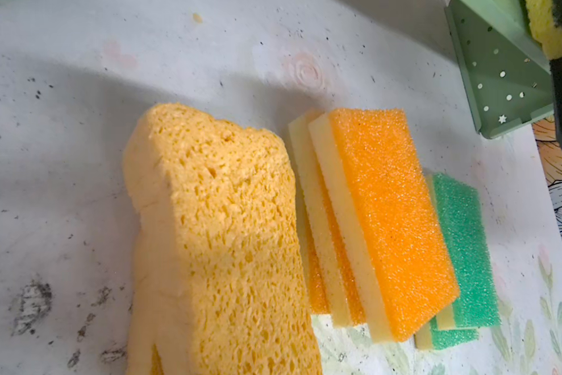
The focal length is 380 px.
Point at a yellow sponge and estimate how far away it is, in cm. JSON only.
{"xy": [209, 177], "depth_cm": 13.8}
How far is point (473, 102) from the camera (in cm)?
51.0
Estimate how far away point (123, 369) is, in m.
0.160
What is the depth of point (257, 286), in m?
0.142
